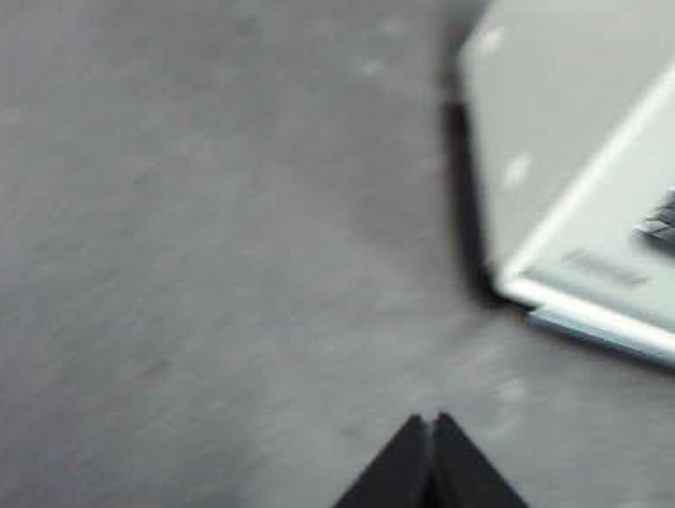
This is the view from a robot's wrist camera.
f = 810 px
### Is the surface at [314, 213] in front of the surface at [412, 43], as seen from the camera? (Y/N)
Y

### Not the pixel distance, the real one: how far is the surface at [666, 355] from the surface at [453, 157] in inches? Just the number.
6.5

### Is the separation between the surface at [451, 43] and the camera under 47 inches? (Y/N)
Y

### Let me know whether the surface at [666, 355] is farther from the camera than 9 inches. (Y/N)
Y

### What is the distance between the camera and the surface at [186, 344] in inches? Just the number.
11.5

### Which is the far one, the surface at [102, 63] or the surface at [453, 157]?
surface at [453, 157]

